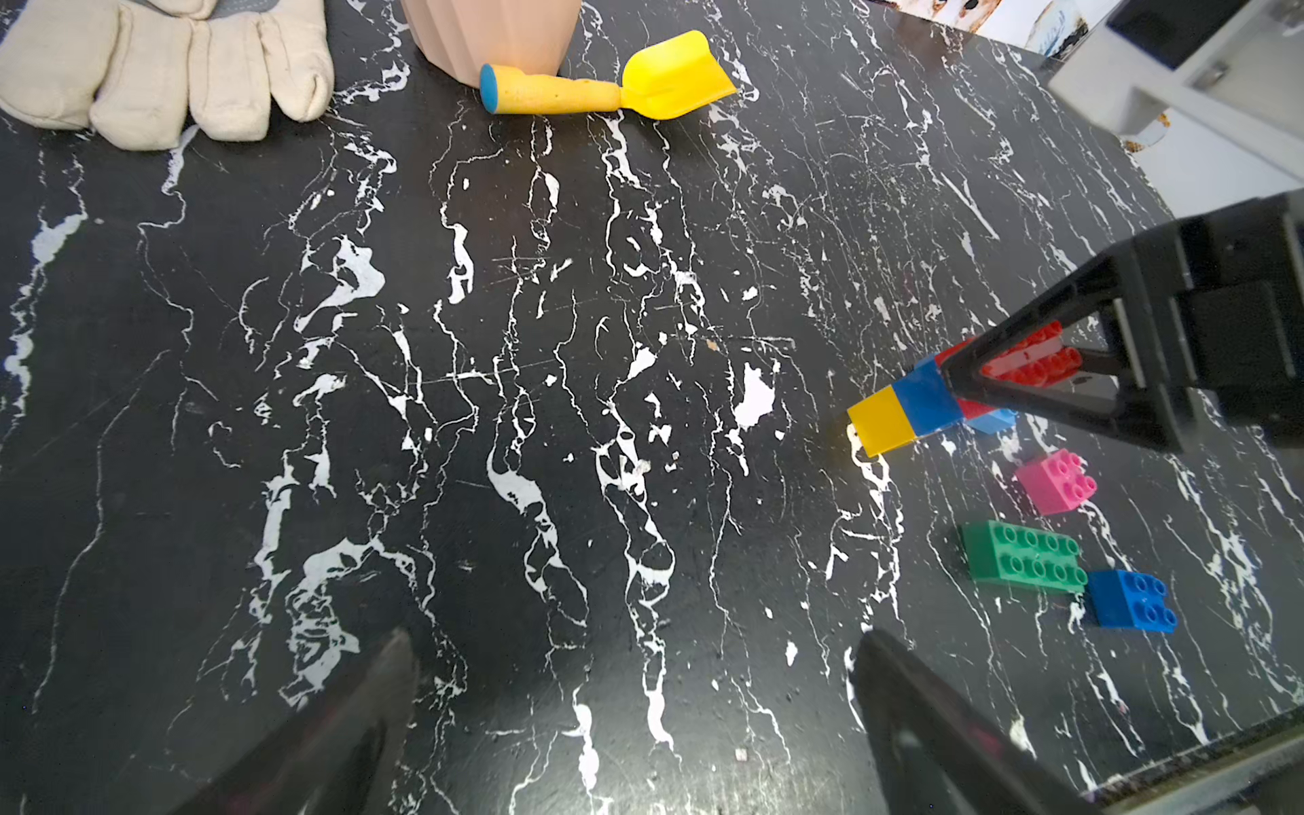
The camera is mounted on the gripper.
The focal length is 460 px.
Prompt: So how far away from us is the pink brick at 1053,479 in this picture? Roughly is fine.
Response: Around 12 inches.

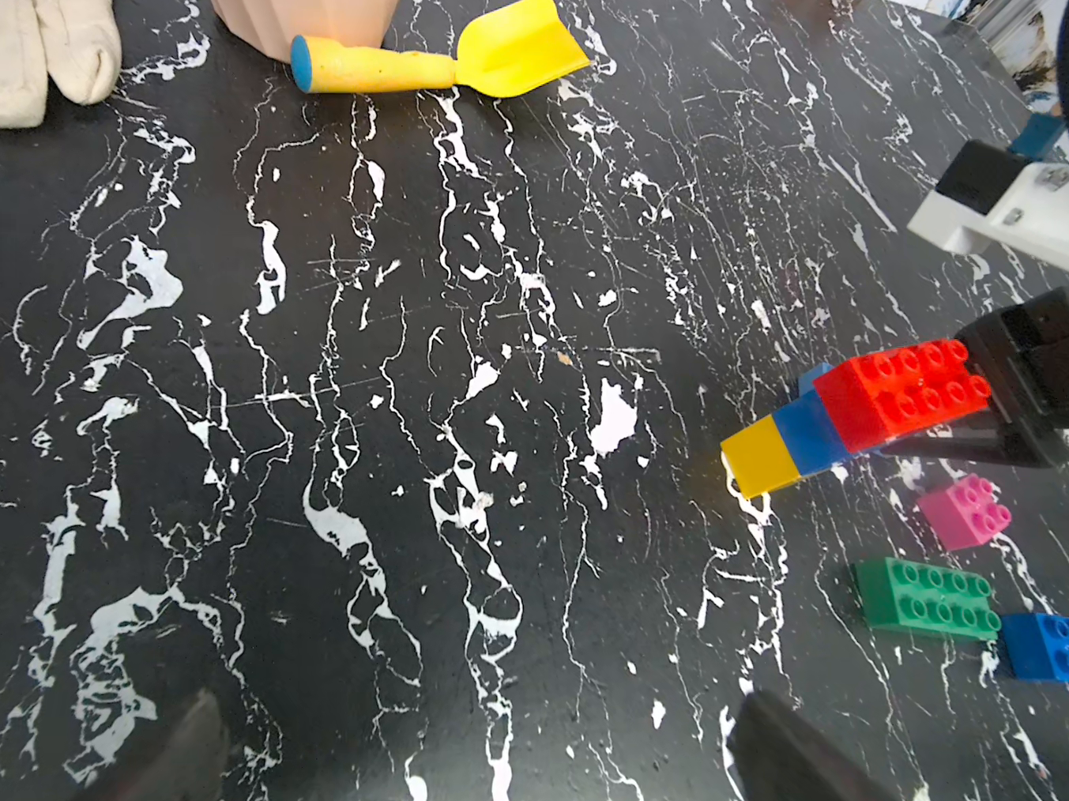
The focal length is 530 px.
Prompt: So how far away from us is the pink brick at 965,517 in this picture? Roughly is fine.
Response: Around 12 inches.

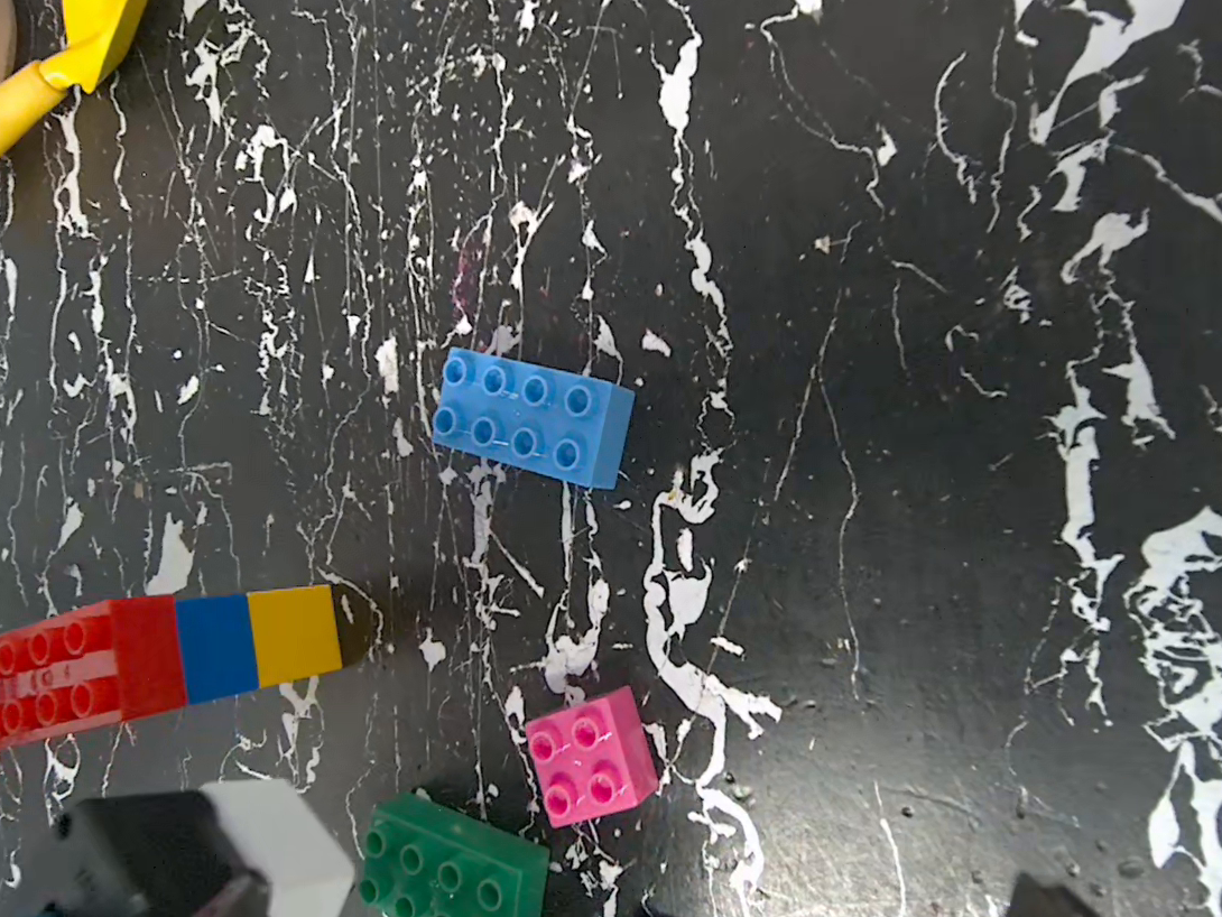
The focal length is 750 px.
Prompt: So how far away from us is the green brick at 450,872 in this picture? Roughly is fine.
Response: Around 10 inches.

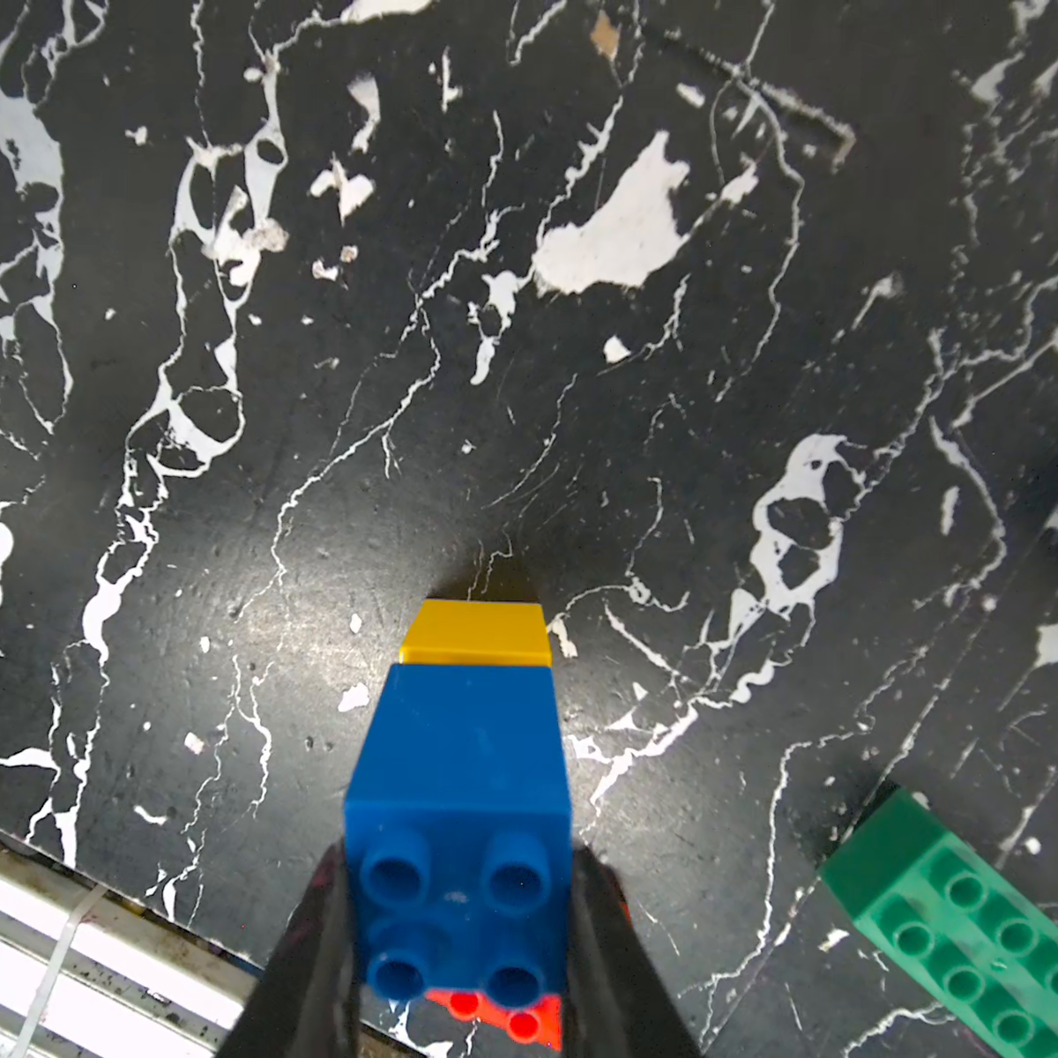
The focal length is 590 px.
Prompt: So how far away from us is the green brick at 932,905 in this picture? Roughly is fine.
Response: Around 6 inches.

